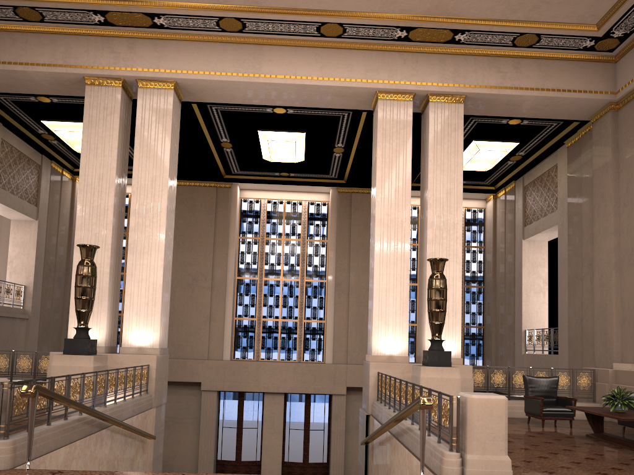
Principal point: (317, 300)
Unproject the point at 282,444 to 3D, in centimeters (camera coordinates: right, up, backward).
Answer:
(-107, -443, -1672)

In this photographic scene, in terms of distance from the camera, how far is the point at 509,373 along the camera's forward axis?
420 inches

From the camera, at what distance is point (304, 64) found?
1074cm

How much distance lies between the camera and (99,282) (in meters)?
10.4

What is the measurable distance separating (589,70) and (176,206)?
39.2 ft

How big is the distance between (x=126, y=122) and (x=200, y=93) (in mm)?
1615

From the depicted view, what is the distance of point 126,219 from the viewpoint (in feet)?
58.8

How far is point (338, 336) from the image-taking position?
17.2m

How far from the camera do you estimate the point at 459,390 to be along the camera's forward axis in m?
8.88

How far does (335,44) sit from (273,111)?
2234 millimetres

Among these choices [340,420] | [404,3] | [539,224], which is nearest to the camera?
[404,3]

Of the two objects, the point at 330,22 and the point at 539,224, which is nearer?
the point at 330,22

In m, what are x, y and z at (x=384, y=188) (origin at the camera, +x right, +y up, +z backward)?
(1.34, 2.20, -10.77)

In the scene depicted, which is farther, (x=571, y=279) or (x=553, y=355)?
(x=553, y=355)

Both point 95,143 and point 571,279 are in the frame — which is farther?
point 571,279

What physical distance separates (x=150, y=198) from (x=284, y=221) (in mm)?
7840

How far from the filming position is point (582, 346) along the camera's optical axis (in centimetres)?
1206

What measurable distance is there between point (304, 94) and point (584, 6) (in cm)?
528

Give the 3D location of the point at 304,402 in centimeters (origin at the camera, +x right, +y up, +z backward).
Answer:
(-40, -323, -1713)

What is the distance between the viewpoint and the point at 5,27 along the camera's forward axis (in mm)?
10563

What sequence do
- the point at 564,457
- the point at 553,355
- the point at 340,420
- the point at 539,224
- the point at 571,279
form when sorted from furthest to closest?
the point at 340,420 → the point at 539,224 → the point at 553,355 → the point at 571,279 → the point at 564,457

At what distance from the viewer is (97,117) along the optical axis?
35.0ft

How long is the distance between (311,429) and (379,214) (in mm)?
8672
